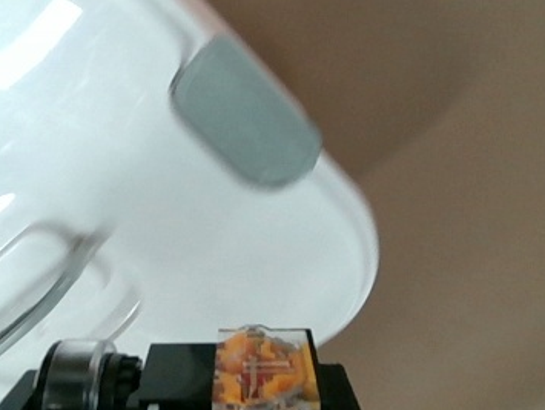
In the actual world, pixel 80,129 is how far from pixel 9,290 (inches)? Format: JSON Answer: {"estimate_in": 4.0}
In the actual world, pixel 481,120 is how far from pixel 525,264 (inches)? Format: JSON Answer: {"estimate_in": 5.2}
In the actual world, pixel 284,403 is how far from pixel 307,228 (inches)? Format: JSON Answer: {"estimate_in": 5.5}
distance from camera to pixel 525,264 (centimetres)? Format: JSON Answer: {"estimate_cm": 47.2}
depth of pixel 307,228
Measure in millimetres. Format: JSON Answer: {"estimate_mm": 266}
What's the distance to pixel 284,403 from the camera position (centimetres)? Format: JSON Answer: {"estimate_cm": 13.2}
